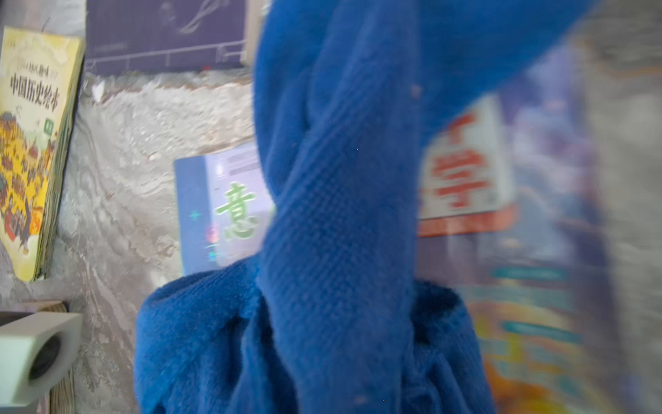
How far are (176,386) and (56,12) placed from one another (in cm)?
39.0

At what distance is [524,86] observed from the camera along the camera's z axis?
0.288 ft

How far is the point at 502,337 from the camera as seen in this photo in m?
0.09

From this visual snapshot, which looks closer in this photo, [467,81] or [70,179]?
[467,81]

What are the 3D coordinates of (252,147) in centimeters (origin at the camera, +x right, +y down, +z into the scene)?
(-4.6, -3.2, 13.9)

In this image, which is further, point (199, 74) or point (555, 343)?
point (199, 74)

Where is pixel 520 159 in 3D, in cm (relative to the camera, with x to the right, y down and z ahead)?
(7.3, -1.6, 8.8)

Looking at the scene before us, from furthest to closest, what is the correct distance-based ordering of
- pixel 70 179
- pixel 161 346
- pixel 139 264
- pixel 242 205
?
pixel 70 179, pixel 139 264, pixel 242 205, pixel 161 346

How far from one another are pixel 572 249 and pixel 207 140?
0.19m

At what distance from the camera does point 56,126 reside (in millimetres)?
226

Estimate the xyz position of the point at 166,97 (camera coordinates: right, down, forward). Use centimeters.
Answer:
(-12.3, -7.4, 17.4)

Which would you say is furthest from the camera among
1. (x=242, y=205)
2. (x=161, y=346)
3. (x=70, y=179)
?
(x=70, y=179)

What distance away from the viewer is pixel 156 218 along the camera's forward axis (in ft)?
0.57

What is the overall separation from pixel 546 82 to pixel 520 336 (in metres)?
0.09

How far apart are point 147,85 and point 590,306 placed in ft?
0.93

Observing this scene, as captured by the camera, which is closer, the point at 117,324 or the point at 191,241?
the point at 191,241

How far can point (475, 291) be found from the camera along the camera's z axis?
94 millimetres

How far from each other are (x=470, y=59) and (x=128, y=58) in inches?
9.26

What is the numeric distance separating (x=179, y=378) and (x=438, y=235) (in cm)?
10.8

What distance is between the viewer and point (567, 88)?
0.274 ft

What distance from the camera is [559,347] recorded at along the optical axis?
0.08m

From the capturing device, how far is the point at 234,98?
5.77 inches

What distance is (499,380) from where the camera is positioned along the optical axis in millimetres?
90
